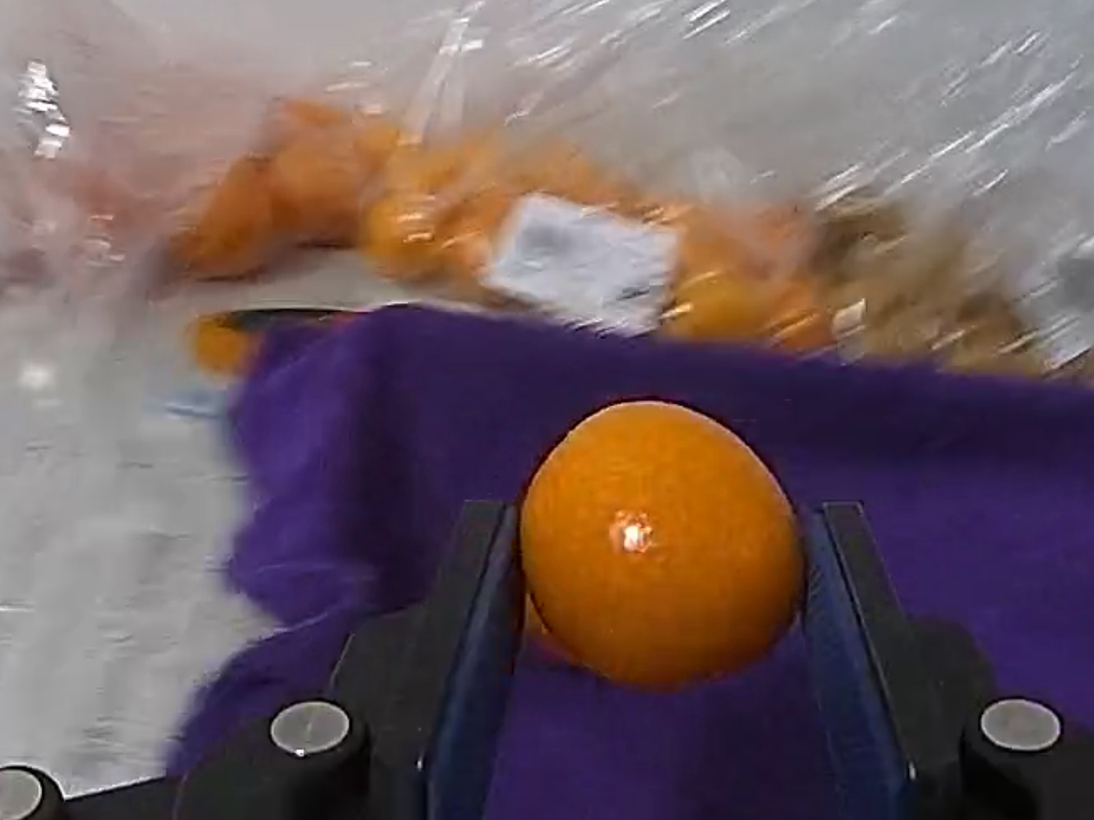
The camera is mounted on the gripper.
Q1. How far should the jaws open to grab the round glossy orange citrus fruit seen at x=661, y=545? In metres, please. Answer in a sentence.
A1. To fit around the round glossy orange citrus fruit seen at x=661, y=545, the fingers should spread 0.031 metres.

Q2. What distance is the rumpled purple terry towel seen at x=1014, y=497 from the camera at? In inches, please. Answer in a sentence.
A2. In camera coordinates, the rumpled purple terry towel seen at x=1014, y=497 has a depth of 11.9 inches.

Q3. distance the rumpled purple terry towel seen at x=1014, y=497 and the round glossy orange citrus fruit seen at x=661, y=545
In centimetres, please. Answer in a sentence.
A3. Taking depth into account, the rumpled purple terry towel seen at x=1014, y=497 and the round glossy orange citrus fruit seen at x=661, y=545 are 22.7 centimetres apart.

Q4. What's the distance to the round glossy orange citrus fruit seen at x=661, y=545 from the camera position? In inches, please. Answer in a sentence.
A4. The estimated depth of the round glossy orange citrus fruit seen at x=661, y=545 from the camera is 4.3 inches.

